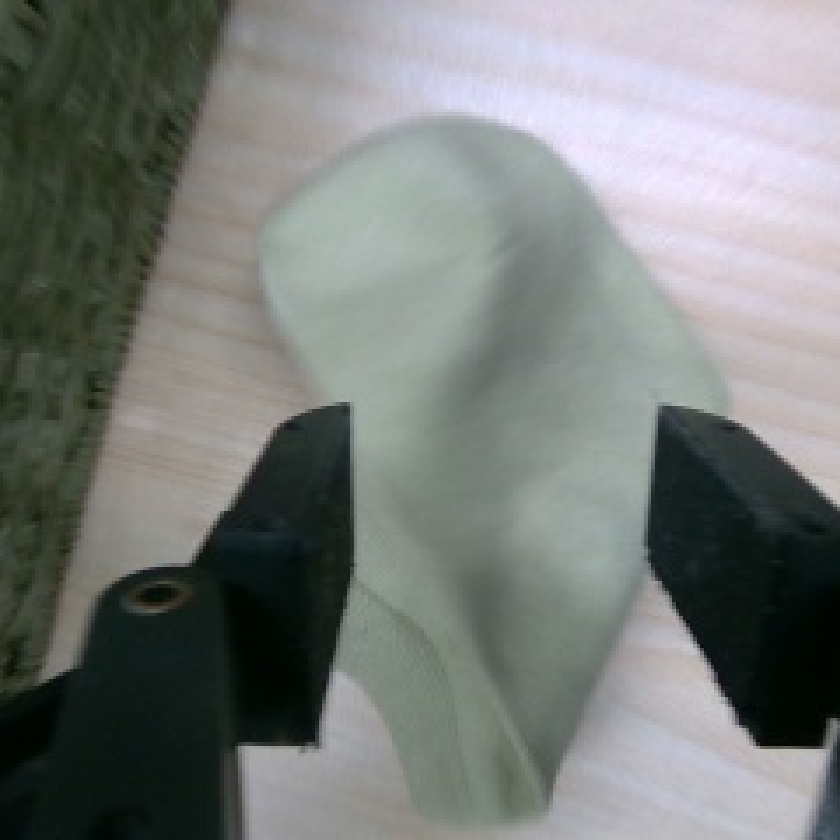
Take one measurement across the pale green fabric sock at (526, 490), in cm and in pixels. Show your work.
Actual span ≈ 13.0 cm
Endpoints: (445, 116), (576, 722)
Span in pixels = √((576 - 445)² + (722 - 116)²) = 620 px
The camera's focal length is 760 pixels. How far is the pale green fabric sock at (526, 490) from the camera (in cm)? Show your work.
Distance from the camera = focal length · actual span / span in pixels = 760 · 13.0 / 620 = 15.9 cm
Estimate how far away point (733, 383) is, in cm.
15.8
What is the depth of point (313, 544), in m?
0.073
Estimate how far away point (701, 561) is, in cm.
8.5
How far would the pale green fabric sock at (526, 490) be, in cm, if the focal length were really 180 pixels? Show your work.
Distance from the camera = focal length · actual span / span in pixels = 180 · 13.0 / 620 = 3.8 cm
